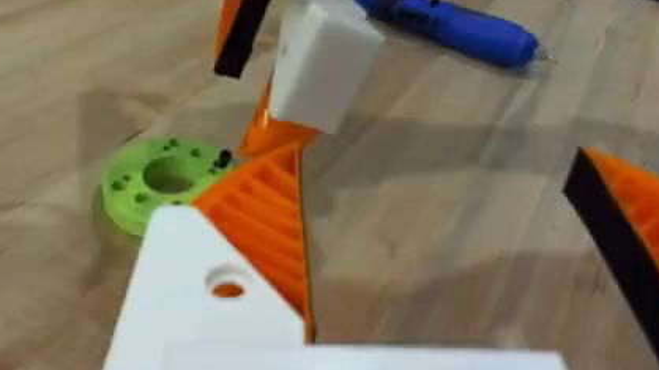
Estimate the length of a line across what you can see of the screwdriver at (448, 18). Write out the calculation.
Physical size: about 4.6 cm
Edge pixels: (440, 43), (454, 3)
Size in pixels = sqrt((454 - 440)^2 + (43 - 3)^2) = 42 px
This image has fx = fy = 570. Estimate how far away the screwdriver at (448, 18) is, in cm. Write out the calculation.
Depth = focal length * physical size / size in pixels = 570 * 4.6 / 42 = 62.4 cm
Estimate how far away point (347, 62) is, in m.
0.252
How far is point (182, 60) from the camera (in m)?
0.538
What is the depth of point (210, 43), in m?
0.572
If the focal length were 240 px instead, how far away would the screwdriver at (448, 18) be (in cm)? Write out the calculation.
Depth = focal length * physical size / size in pixels = 240 * 4.6 / 42 = 26.3 cm
